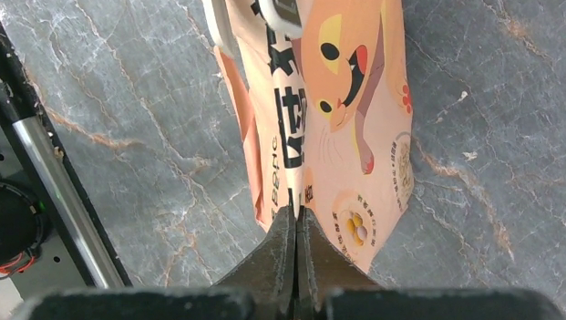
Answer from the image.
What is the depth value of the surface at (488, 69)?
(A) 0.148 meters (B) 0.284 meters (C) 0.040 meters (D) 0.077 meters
(B) 0.284 meters
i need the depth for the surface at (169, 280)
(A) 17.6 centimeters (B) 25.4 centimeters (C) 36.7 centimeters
(C) 36.7 centimeters
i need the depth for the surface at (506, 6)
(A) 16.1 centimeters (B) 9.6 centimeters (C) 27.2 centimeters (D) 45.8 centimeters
(C) 27.2 centimeters
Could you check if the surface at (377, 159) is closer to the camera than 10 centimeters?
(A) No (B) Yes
(A) No
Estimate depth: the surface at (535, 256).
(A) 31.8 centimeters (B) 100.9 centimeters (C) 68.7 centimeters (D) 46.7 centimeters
(A) 31.8 centimeters
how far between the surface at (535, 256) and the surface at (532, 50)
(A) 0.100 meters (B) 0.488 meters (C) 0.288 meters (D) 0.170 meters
(D) 0.170 meters
